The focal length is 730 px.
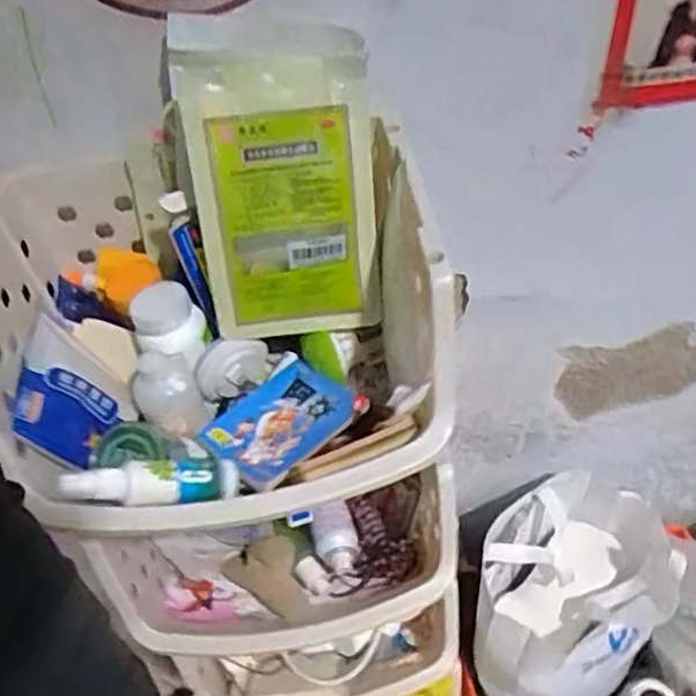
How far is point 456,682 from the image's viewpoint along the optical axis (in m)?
0.988

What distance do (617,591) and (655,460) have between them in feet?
0.600

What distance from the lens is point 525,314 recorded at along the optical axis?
2.464 ft

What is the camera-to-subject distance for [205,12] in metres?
0.511

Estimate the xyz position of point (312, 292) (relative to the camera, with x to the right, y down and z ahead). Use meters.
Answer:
(-0.027, -0.041, 0.555)

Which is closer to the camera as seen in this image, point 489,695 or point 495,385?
point 495,385

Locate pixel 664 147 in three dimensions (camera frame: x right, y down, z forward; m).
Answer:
(0.267, -0.169, 0.616)

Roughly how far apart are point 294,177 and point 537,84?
0.733ft

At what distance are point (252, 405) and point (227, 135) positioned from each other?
7.92 inches

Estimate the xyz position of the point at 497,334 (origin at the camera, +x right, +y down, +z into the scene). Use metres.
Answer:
(0.158, -0.014, 0.774)

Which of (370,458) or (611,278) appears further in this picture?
(611,278)

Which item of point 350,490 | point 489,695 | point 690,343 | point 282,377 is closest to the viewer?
point 350,490

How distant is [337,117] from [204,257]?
0.142m

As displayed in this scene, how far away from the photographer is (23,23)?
0.513 meters

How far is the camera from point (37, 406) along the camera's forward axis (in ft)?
1.638

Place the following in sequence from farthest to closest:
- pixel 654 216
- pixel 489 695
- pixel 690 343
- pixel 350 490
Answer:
pixel 489 695 → pixel 690 343 → pixel 654 216 → pixel 350 490

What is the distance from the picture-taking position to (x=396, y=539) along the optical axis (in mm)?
724

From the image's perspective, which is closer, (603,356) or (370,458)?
(370,458)

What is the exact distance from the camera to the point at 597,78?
0.584 m

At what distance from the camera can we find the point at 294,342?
0.597 metres

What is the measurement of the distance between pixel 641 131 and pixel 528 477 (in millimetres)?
530

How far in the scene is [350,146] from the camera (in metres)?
0.523

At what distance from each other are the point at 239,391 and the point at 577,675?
1.964 feet
